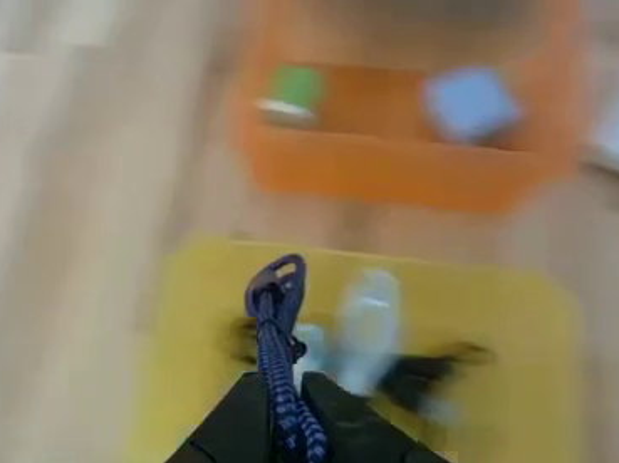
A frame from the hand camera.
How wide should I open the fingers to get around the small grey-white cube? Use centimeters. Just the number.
4.5
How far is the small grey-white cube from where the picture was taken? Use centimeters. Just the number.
33.1
